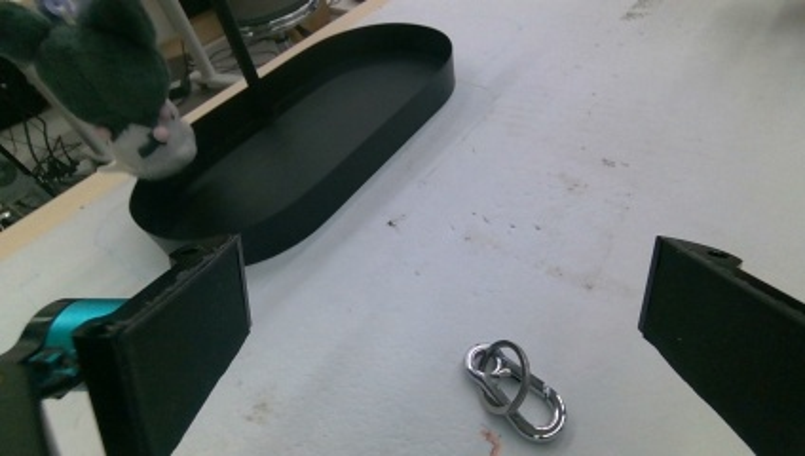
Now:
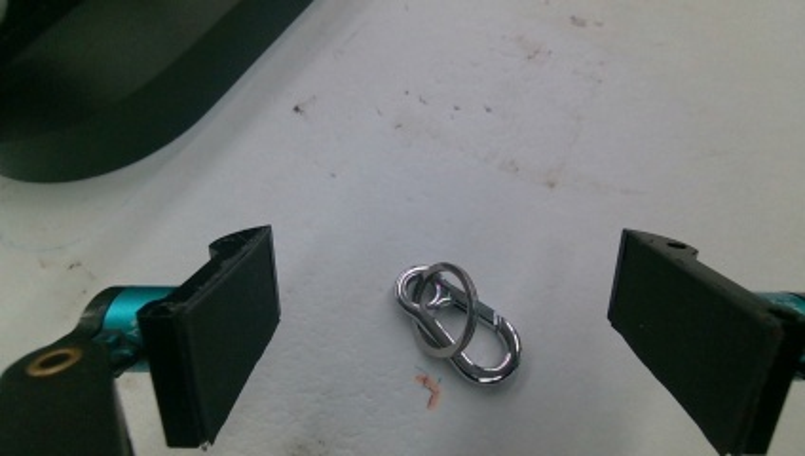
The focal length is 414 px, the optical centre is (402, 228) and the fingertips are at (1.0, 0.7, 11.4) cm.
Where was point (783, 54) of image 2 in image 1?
[782, 190]
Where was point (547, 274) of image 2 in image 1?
[587, 357]
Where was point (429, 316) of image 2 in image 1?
[491, 382]
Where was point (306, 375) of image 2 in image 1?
[394, 424]
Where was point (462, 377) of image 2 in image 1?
[518, 433]
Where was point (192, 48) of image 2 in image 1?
[323, 180]
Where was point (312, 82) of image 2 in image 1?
[402, 204]
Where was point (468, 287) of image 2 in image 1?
[522, 361]
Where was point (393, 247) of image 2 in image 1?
[463, 330]
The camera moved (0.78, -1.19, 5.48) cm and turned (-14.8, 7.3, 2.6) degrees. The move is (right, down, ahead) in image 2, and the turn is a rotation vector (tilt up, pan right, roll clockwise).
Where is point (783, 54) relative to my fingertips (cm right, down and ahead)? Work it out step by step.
Same point in image 1: (782, 190)
Lens distortion: small
Corrected for the turn = (782, 190) rotated by (14.8, -7.3, -2.6) degrees = (709, 71)
Disparity in x = 709 − 783 = -74 px
Pixels from centre = 709 − 402 = 307 px
Depth = (focal length × move right − pixels from centre × move ahead) ÷ disparity = (414 × 0.78 − 307 × 5.48) ÷ (-74) = (322.92 − 1682.36) ÷ (-74) = -1359.44 ÷ (-74) = 18.4 cm
Right of the camera ≈ 17.1 cm
Down from the camera ≈ -7.8 cm
Offset = (right, down, depth) − fingertips = (17.1, -7.8, 18.4) − (1.0, 0.7, 11.4) = (16.1, -8.5, 7.0) cm
Would closing now pinch that exact spot? no
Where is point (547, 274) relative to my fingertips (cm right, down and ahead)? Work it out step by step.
Same point in image 1: (587, 357)
Lens distortion: small
Corrected for the turn = (587, 357) rotated by (14.8, -7.3, -2.6) degrees = (523, 236)
Disparity in y = 236 − 274 = -38 px
Pixels from centre = 236 − 228 = 8 px
Depth = (focal length × move down − pixels from centre × move ahead) ÷ disparity = (414 × (-1.19) − 8 × 5.48) ÷ (-38) = (-492.66 − 43.84) ÷ (-38) = -536.5 ÷ (-38) = 14.1 cm
Right of the camera = (x − centre x) × depth ÷ focal length = (547 − 402) × 14.1 ÷ 414 = 4.9 cm
Down from the camera = (y − centre y) × depth ÷ focal length = (274 − 228) × 14.1 ÷ 414 = 1.6 cm
Offset = (right, down, depth) − fingertips = (4.9, 1.6, 14.1) − (1.0, 0.7, 11.4) = (3.9, 0.9, 2.7) cm
Would closing now pinch that exact spot? no
